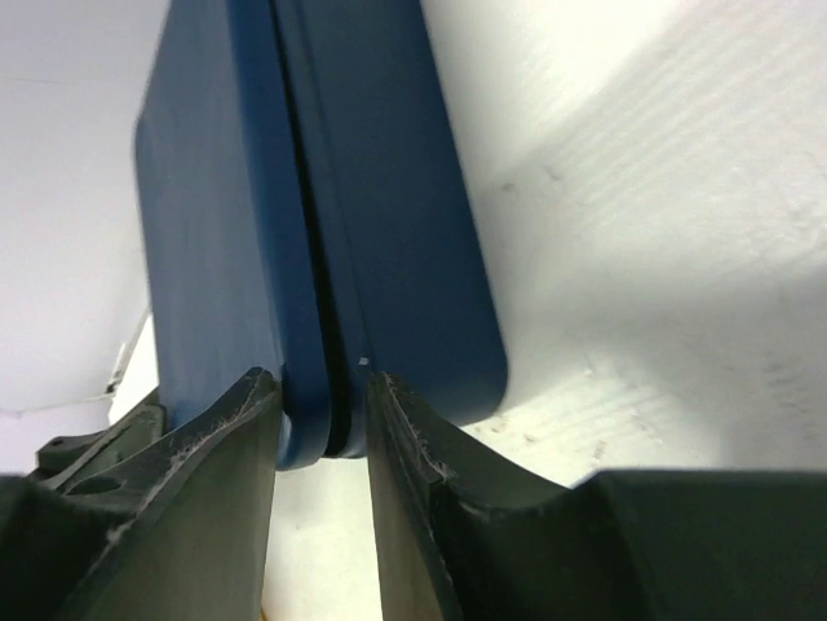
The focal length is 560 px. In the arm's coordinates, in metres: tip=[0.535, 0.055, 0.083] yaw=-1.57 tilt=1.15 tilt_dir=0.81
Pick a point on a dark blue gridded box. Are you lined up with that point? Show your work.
Dark blue gridded box: at (315, 265)
Spot straight below the gripper: (422, 359)
Offset right in the picture ≈ -0.010 m
Offset up in the picture ≈ 0.029 m
Picture right, in the arm's axes = (cos(yaw), sin(yaw)) = (cos(-1.57), sin(-1.57)) = (0.001, -1.000)
Picture up, in the arm's axes = (-sin(yaw), cos(yaw)) = (1.000, 0.001)
Move = offset right * picture right + offset up * picture up = -0.010 * (0.001, -1.000) + 0.029 * (1.000, 0.001) = (0.029, 0.010) m
New position = tip + move = (0.535, 0.055) + (0.029, 0.010) = (0.564, 0.065) m
Length of the move = sqrt(0.029^2 + 0.010^2) = 0.031 m
Lined up (within 0.02 m)? 0.031 >= 0.02, so no
